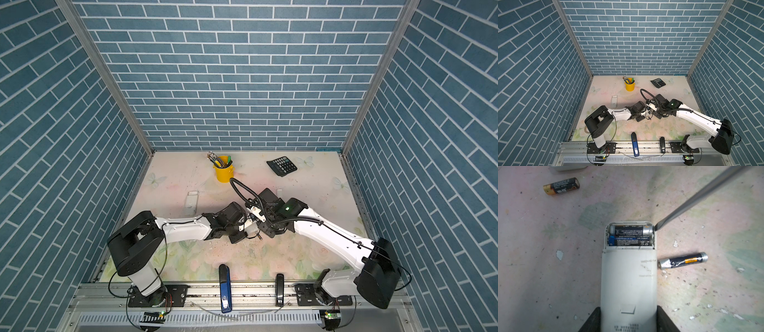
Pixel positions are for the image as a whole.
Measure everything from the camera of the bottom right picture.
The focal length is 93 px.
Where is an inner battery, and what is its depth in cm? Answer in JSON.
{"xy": [627, 242], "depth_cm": 9.5}
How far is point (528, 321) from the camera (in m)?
0.119
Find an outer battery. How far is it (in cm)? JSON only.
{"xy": [630, 230], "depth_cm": 9.4}
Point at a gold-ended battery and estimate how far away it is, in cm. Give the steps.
Pixel: (561, 186)
Opposite edges: (544, 191), (579, 182)
Size in pixels = sqrt((579 - 544)^2 + (191 - 182)^2) = 36 px
True size ≈ 4.5 cm
Depth = focal length * true size / size in pixels = 93 * 4.5 / 36 = 11.6 cm
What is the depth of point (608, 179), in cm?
11.5
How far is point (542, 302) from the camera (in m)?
0.118
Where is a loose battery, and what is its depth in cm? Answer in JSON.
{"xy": [682, 260], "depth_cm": 8.9}
